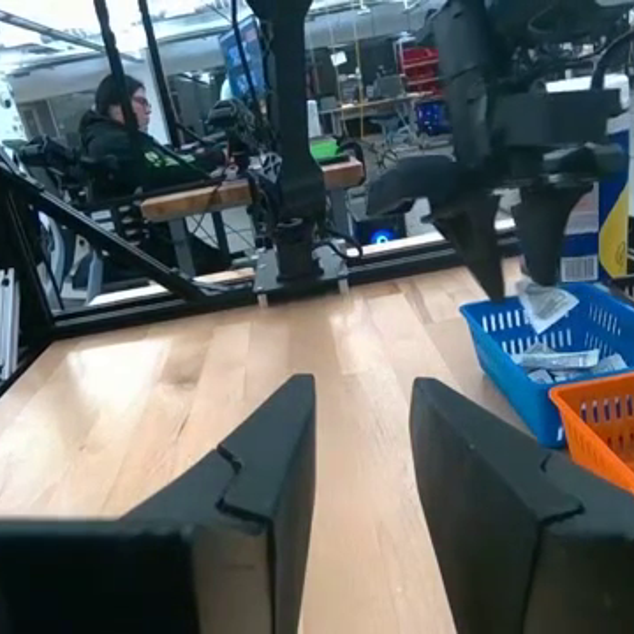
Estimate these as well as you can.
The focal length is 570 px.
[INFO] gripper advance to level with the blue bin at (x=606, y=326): 34.4 cm
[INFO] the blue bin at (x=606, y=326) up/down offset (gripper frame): down: 11.6 cm
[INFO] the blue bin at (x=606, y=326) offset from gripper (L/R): right: 23.3 cm
